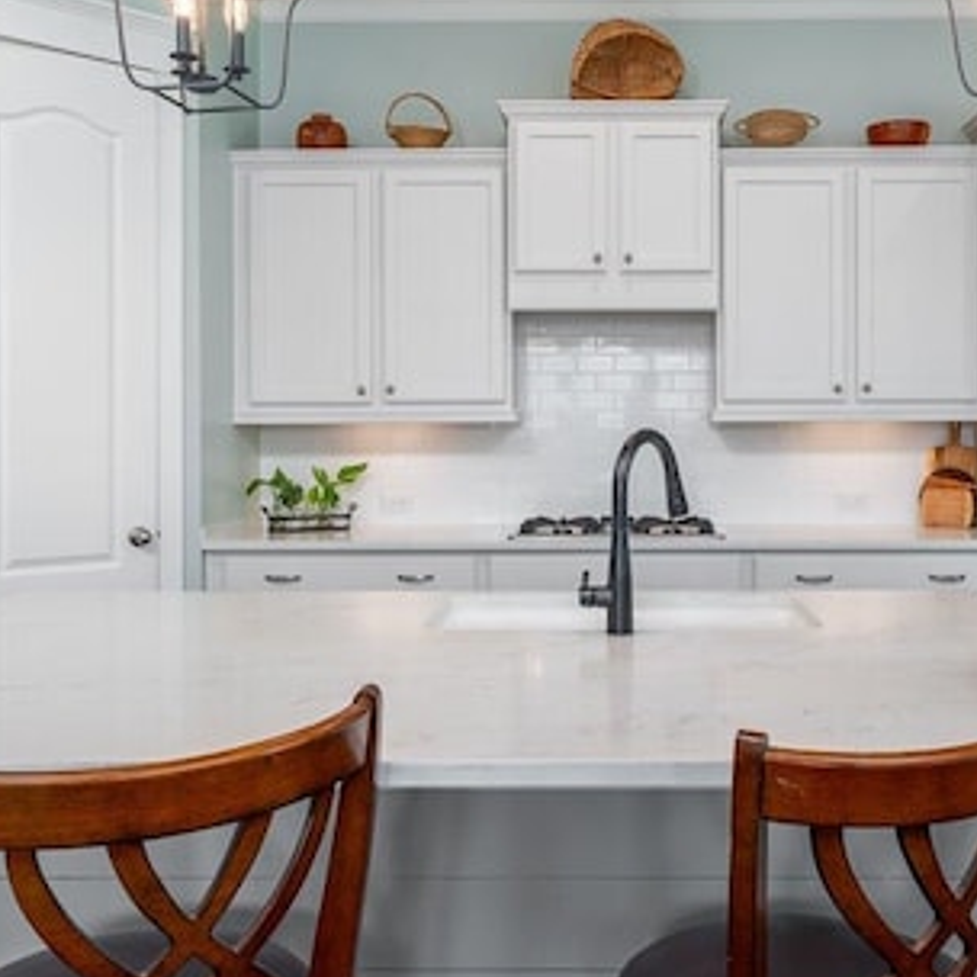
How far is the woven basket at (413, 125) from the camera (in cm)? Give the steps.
Edge pixels: (383, 121), (453, 121)
Actual size ≈ 24.7 cm
Size in pixels = 453 - 383 = 70 px
Focal length ≈ 1160 px
Depth = focal length * actual size / size in pixels = 1160 * 24.7 / 70 = 409.3 cm
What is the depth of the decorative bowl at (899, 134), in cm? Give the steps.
Edge pixels: (866, 132), (932, 132)
Actual size ≈ 23.1 cm
Size in pixels = 932 - 866 = 66 px
Depth = focal length * actual size / size in pixels = 1160 * 23.1 / 66 = 406.0 cm
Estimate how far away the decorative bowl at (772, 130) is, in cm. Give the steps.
Edge pixels: (734, 126), (820, 126)
Actual size ≈ 30.3 cm
Size in pixels = 820 - 734 = 86 px
Depth = focal length * actual size / size in pixels = 1160 * 30.3 / 86 = 408.7 cm
